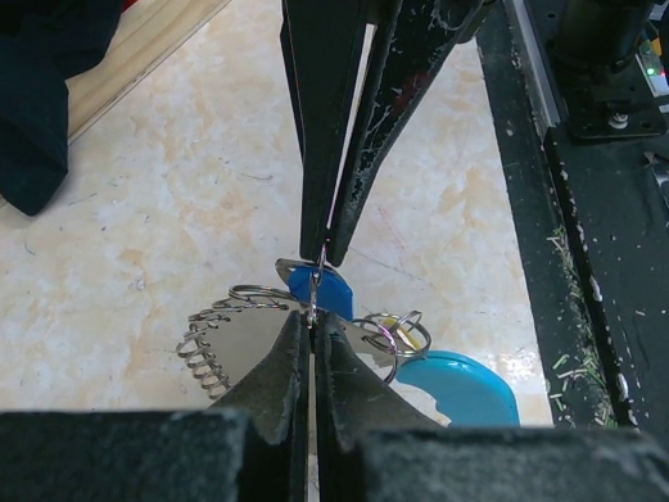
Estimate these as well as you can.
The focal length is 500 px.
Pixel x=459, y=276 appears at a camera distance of 339 millimeters.
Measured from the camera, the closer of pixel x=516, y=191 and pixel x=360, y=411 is pixel x=360, y=411.
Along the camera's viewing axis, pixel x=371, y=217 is 368 millimeters out.
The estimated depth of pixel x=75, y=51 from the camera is 391 millimeters.
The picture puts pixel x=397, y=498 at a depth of 31 millimeters.
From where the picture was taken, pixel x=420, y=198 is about 375 millimeters away.
